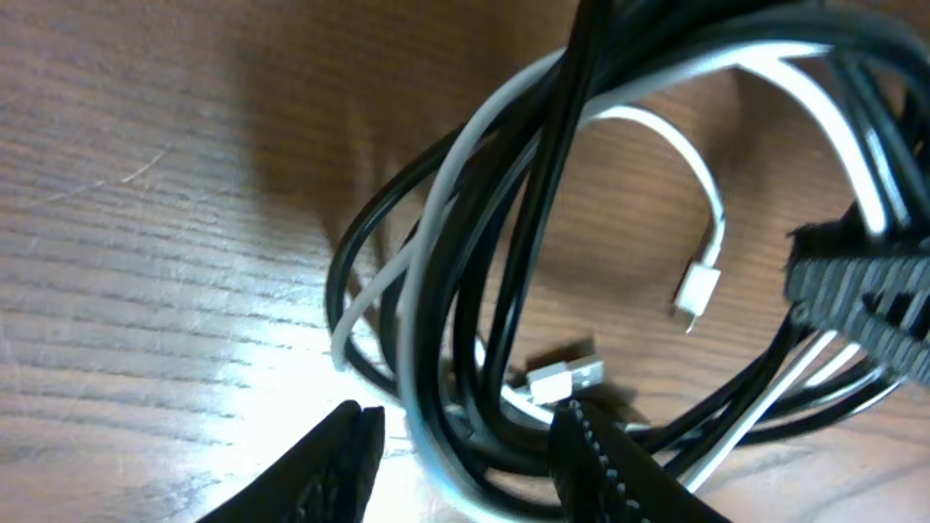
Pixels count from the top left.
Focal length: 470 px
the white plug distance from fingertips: 4.8in
